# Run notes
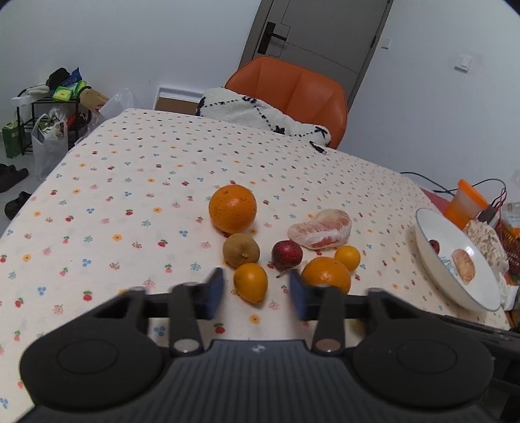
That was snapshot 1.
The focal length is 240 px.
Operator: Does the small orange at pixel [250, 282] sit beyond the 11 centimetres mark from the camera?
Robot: yes
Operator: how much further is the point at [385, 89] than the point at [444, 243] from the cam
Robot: 93.1 centimetres
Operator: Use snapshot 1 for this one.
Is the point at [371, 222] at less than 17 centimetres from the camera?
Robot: no
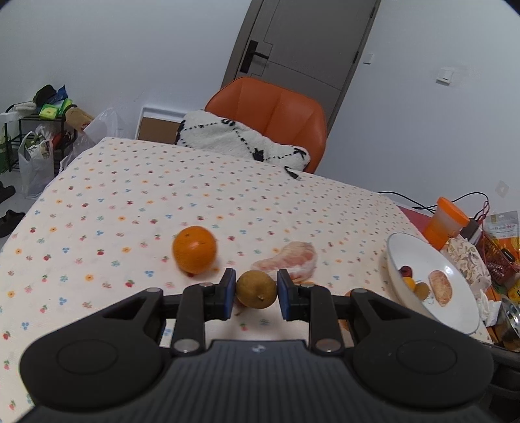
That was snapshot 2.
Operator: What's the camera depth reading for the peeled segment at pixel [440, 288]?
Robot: 28.6 centimetres
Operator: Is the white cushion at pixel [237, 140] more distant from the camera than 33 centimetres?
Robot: yes
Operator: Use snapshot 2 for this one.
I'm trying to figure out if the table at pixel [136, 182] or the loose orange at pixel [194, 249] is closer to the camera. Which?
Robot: the loose orange
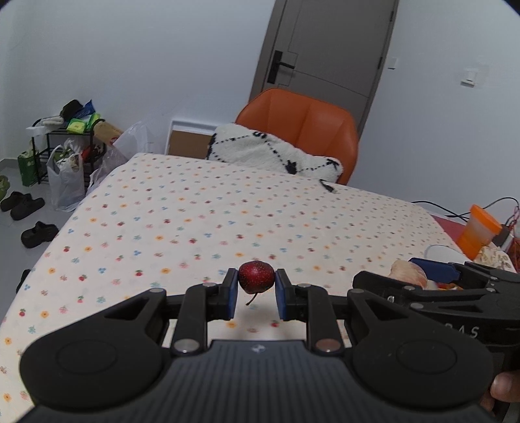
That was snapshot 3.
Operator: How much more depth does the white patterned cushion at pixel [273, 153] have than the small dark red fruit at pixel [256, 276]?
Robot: 64.7 centimetres
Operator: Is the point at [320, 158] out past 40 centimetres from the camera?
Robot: yes
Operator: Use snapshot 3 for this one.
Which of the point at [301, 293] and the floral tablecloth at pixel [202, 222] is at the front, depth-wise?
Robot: the point at [301, 293]
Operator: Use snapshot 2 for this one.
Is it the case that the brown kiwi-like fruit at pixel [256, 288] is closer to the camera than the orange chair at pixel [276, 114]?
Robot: yes
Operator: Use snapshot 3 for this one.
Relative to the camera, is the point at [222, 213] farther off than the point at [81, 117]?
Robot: no
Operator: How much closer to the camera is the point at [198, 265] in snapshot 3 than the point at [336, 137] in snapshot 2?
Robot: 142.0 centimetres
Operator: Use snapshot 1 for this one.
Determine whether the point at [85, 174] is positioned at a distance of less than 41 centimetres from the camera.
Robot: yes
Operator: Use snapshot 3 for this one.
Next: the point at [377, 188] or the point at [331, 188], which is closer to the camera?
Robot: the point at [331, 188]
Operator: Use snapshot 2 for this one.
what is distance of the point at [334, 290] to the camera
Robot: 24.9 centimetres
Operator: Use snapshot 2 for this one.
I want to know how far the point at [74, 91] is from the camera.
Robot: 112.3 centimetres
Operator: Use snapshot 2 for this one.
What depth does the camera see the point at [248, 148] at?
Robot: 79.3 centimetres
